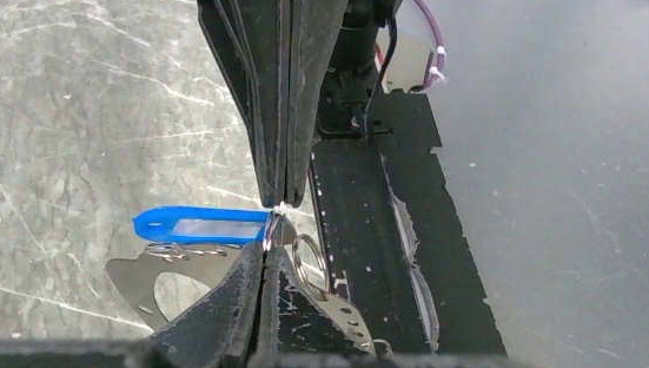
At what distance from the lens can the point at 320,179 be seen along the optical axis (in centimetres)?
43.9

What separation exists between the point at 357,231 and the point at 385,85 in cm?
17.0

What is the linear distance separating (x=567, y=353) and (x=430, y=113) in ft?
0.773

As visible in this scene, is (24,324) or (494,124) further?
(494,124)

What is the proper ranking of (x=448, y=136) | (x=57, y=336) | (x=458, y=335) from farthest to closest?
(x=448, y=136)
(x=458, y=335)
(x=57, y=336)

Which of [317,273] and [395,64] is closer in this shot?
[317,273]

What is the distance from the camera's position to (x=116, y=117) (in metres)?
0.450

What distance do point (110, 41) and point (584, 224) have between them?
0.477 meters

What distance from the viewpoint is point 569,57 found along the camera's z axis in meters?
0.573

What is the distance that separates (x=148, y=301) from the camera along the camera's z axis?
357 millimetres

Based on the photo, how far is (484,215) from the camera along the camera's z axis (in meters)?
0.438

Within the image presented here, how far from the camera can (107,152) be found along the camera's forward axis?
16.86 inches

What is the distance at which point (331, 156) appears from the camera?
454 millimetres

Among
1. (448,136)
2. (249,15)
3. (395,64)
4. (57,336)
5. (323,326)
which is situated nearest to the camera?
(323,326)

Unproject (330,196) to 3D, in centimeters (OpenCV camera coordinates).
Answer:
(0.4, 1.0, 43.1)

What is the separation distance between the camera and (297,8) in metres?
0.133

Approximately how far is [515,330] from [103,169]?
1.155 feet

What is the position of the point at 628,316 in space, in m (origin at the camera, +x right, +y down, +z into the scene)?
(0.234, 0.102, 0.404)

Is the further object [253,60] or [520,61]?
[520,61]

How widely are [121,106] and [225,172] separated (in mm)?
122

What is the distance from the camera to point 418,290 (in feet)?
1.285

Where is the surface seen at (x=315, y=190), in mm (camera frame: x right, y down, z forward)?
(-9, 6, 434)
